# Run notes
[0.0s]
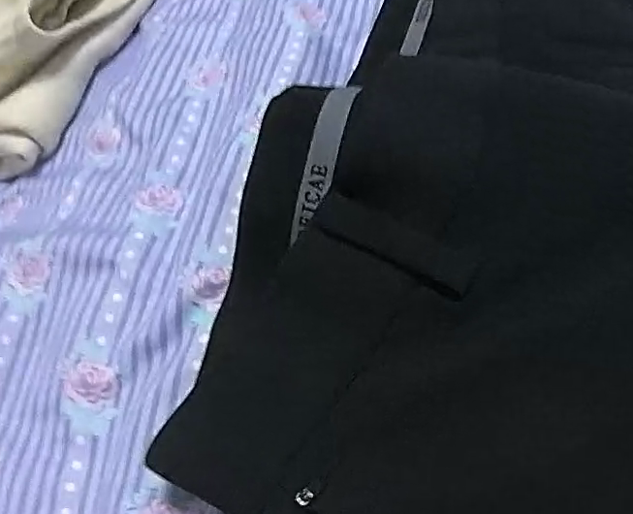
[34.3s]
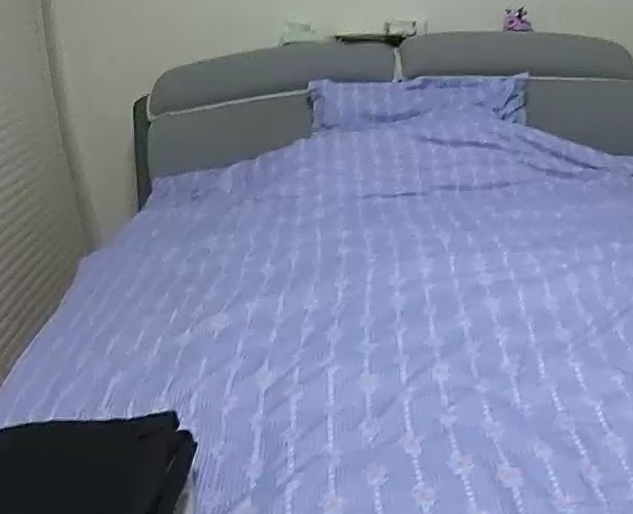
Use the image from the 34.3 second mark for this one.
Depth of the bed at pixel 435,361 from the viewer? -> About 816 millimetres
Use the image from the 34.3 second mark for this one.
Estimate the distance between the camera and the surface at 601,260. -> About 1049 millimetres
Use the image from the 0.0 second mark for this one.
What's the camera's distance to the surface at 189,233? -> About 240 millimetres
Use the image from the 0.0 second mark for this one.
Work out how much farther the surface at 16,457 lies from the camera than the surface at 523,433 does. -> About 53 millimetres
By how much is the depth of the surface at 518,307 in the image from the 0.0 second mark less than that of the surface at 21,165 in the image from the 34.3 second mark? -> 1843 millimetres
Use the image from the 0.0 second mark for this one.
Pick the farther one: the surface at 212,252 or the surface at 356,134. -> The surface at 212,252
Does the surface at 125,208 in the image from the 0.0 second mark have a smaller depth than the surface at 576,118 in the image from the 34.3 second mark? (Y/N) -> Y
